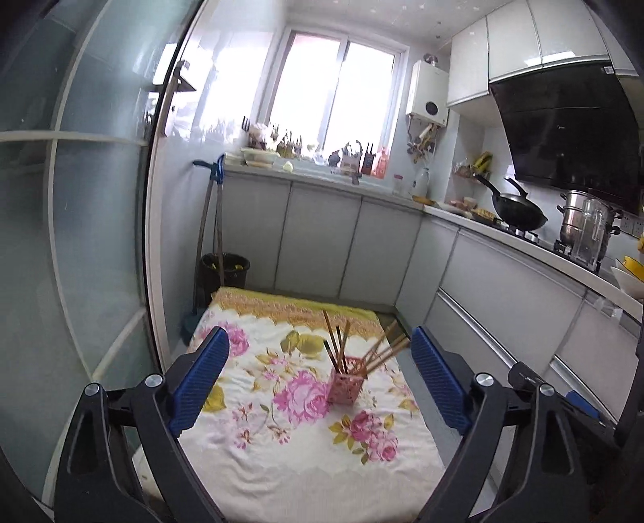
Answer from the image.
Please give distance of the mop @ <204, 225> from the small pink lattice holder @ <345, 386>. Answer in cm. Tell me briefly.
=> The 3D distance between the mop @ <204, 225> and the small pink lattice holder @ <345, 386> comes to 78.4 cm.
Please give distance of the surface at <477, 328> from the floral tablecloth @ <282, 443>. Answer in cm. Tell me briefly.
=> The 3D distance between the surface at <477, 328> and the floral tablecloth @ <282, 443> comes to 84.5 cm.
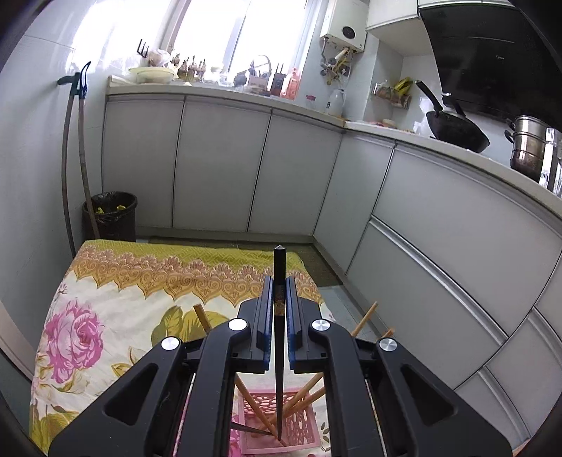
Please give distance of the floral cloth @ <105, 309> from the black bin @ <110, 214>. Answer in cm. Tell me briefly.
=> The 3D distance between the floral cloth @ <105, 309> and the black bin @ <110, 214> comes to 47.2 cm.
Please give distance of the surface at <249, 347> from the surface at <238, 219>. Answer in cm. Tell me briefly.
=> The 3D distance between the surface at <249, 347> and the surface at <238, 219> comes to 107.7 cm.
